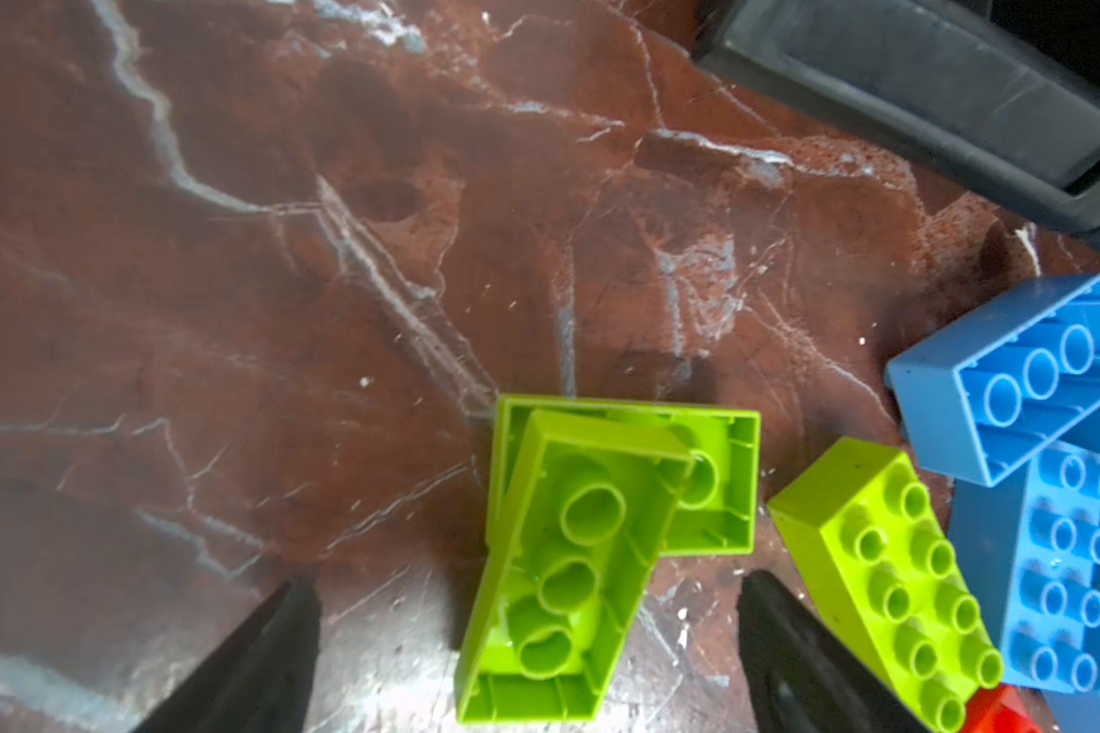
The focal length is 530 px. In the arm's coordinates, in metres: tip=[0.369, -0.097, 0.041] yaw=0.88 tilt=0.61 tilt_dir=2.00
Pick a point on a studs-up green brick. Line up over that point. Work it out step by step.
Studs-up green brick: pixel (895, 586)
Where the gripper would land: (514, 579)
Gap right in the image ≈ 0.093 m
Gap up in the image ≈ -0.011 m
Image right, in the arm's axes = (cos(yaw), sin(yaw)) = (cos(0.88), sin(0.88)) = (0.637, 0.771)
Image up, in the arm's axes = (-sin(yaw), cos(yaw)) = (-0.771, 0.637)
Move = gap right · image right + gap up · image up = 0.093 · (0.637, 0.771) + (-0.011) · (-0.771, 0.637) = (0.068, 0.065) m
Goal = tip + move = (0.369, -0.097) + (0.068, 0.065) = (0.437, -0.032) m
Length of the move = √(0.068² + 0.065²) = 0.094 m
Lined up before the move (within 0.02 m)? 0.094 ≥ 0.02, so no
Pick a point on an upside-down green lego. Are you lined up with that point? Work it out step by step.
Upside-down green lego: pixel (555, 569)
Where the gripper would land: (514, 579)
Gap right in the image ≈ 0.007 m
Gap up in the image ≈ 0.002 m
Image right, in the arm's axes = (cos(yaw), sin(yaw)) = (cos(0.88), sin(0.88)) = (0.637, 0.771)
Image up, in the arm's axes = (-sin(yaw), cos(yaw)) = (-0.771, 0.637)
Move = gap right · image right + gap up · image up = 0.007 · (0.637, 0.771) + 0.002 · (-0.771, 0.637) = (0.003, 0.007) m
Goal = tip + move = (0.369, -0.097) + (0.003, 0.007) = (0.372, -0.090) m
Length of the move = √(0.003² + 0.007²) = 0.008 m
Lined up (within 0.02 m)? 0.008 < 0.02, so yes
